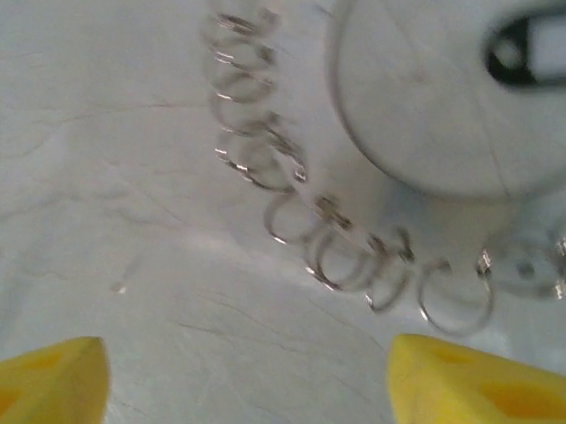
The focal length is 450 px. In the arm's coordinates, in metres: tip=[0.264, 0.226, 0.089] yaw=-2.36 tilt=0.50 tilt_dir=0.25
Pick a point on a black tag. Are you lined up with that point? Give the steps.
Black tag: at (553, 45)
Going straight down, the gripper lands at: (338, 242)
Offset right in the image ≈ 0.059 m
Offset up in the image ≈ 0.065 m
Image right, in the arm's axes = (cos(yaw), sin(yaw)) = (cos(-2.36), sin(-2.36)) = (-0.710, -0.704)
Image up, in the arm's axes = (-sin(yaw), cos(yaw)) = (0.704, -0.710)
Move = offset right × image right + offset up × image up = 0.059 × (-0.710, -0.704) + 0.065 × (0.704, -0.710) = (0.004, -0.088) m
Goal = tip + move = (0.264, 0.226) + (0.004, -0.088) = (0.268, 0.138) m
Length of the move = √(0.004² + (-0.088)²) = 0.088 m
Lined up (within 0.02 m)? 0.088 ≥ 0.02, so no
